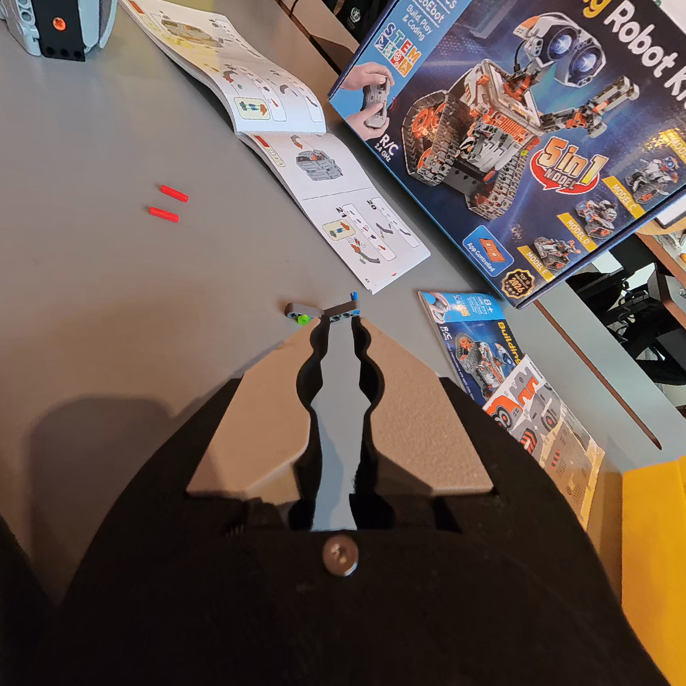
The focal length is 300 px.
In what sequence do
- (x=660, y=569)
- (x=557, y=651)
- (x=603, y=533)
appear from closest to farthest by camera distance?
(x=557, y=651) < (x=660, y=569) < (x=603, y=533)

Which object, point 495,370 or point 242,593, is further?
point 495,370

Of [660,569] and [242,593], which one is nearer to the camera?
[242,593]

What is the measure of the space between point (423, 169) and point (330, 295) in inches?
7.88

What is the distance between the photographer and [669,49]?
24.4 centimetres

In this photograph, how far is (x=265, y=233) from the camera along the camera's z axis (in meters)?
0.232

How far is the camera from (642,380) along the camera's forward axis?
49.1 cm

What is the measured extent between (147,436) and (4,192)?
0.481 ft

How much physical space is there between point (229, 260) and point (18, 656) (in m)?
0.188

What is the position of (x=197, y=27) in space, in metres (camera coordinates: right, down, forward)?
(-0.151, -0.326, 0.316)

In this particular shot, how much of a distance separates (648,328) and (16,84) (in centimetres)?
227.7

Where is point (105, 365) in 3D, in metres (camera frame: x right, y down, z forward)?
(-0.112, 0.011, 0.143)

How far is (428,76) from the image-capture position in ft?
0.997

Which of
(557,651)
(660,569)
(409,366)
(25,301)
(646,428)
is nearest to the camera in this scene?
(557,651)

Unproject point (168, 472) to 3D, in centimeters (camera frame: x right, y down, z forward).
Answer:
(-3.9, 2.9, 6.8)

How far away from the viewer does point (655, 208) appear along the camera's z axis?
27.1 cm

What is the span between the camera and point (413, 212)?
0.368 meters

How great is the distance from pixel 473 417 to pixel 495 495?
0.022 meters

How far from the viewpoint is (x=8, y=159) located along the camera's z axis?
0.541ft

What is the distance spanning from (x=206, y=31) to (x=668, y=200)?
1.575ft

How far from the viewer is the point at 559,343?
0.402m

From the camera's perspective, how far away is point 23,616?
9.2cm

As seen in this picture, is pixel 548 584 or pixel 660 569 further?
pixel 660 569
